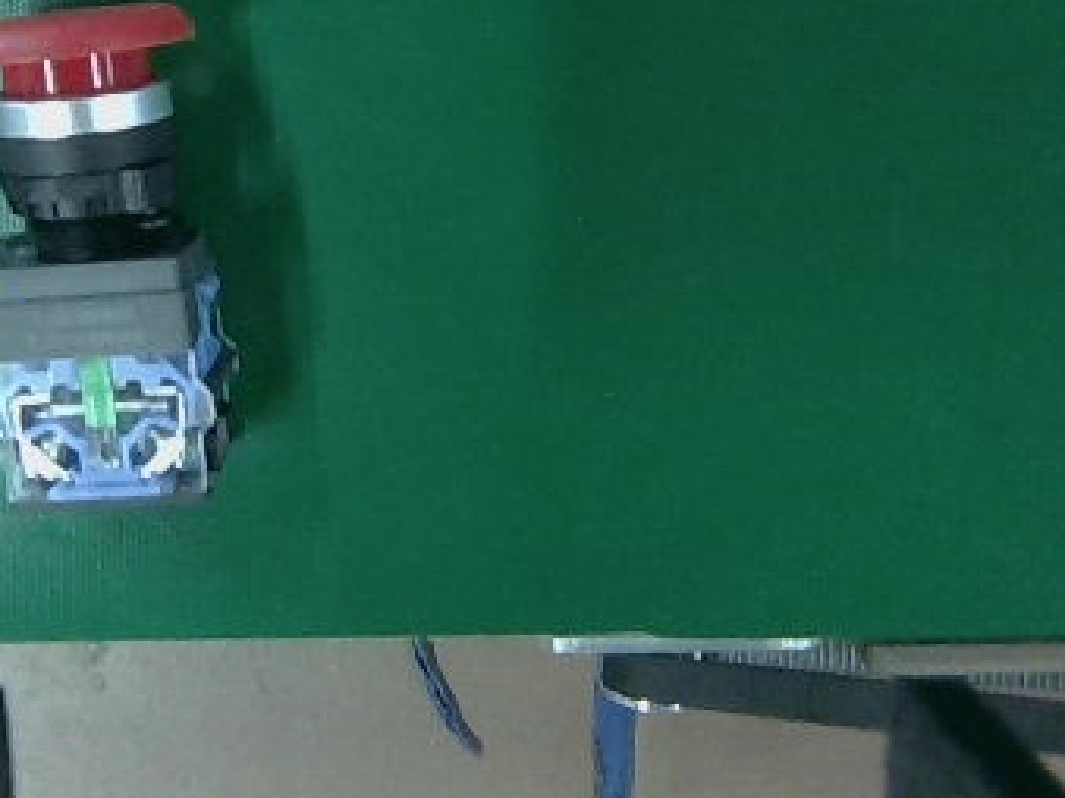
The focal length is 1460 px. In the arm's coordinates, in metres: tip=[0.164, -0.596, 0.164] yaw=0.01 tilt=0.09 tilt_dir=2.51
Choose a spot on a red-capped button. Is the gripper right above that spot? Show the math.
Red-capped button: at (80, 51)
Where the gripper would land: (443, 486)
Error right in the image ~ -0.057 m
Error up in the image ~ 0.078 m
Image right, in the arm's axes = (cos(yaw), sin(yaw)) = (cos(0.01), sin(0.01)) = (1.000, 0.010)
Image up, in the arm's axes = (-sin(yaw), cos(yaw)) = (-0.010, 1.000)
Move = error right * image right + error up * image up = -0.057 * (1.000, 0.010) + 0.078 * (-0.010, 1.000) = (-0.058, 0.077) m
Target = tip + move = (0.164, -0.596) + (-0.058, 0.077) = (0.106, -0.519) m
Length of the move = sqrt((-0.058)**2 + 0.077**2) = 0.096 m
Lined up (within 0.02 m)? 0.096 >= 0.02, so no
